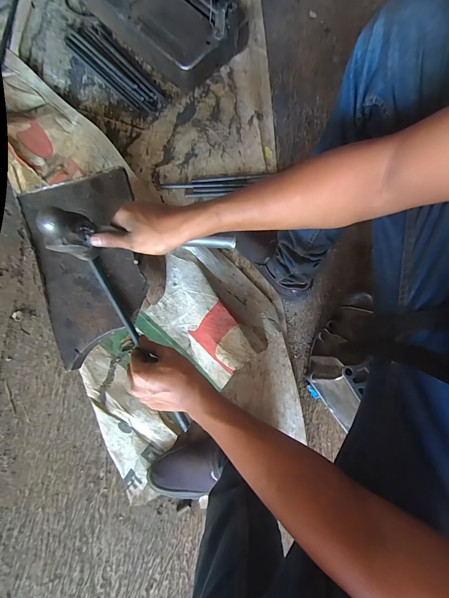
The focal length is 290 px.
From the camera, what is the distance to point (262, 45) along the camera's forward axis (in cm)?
86.4

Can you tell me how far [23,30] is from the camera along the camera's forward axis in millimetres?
819

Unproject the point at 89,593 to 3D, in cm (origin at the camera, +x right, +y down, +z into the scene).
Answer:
(-26.5, 57.8, 56.7)

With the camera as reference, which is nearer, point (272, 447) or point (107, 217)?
point (272, 447)

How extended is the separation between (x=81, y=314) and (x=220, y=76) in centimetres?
79.3

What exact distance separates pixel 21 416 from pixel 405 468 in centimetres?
72.5

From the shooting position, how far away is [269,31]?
0.87 m

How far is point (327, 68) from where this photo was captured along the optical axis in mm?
833

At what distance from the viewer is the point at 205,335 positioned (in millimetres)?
633

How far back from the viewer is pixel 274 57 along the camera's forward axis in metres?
0.86

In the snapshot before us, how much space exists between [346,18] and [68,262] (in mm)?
1078

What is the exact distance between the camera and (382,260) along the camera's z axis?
0.38 meters

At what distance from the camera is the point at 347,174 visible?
0.30 m

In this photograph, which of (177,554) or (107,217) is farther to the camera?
(177,554)

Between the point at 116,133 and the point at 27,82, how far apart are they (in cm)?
27.0

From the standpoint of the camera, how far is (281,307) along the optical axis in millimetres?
692

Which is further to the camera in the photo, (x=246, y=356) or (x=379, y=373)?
(x=246, y=356)

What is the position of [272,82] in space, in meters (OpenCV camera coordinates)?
(0.139, -0.622, 0.832)

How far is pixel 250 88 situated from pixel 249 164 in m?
0.24

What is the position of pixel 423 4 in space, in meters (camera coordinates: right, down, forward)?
(0.192, -0.283, 0.278)

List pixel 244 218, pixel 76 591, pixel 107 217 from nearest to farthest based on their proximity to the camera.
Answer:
1. pixel 244 218
2. pixel 107 217
3. pixel 76 591

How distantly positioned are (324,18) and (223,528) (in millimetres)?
1277

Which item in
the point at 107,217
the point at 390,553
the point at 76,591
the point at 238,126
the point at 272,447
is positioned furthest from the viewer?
the point at 238,126
